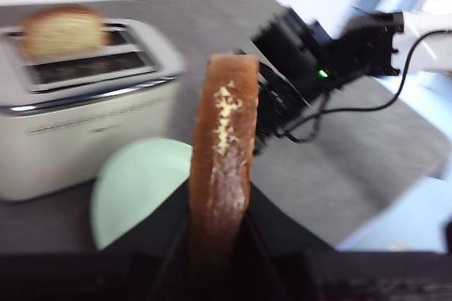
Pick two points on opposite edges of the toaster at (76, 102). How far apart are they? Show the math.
True span ≈ 21.8 cm
Edge pixels: (47, 9), (98, 169)
Span in pixels = √((98 − 47)² + (169 − 9)²) = 168 px
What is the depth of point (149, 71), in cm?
47.4
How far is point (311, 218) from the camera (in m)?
0.606
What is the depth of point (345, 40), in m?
0.464
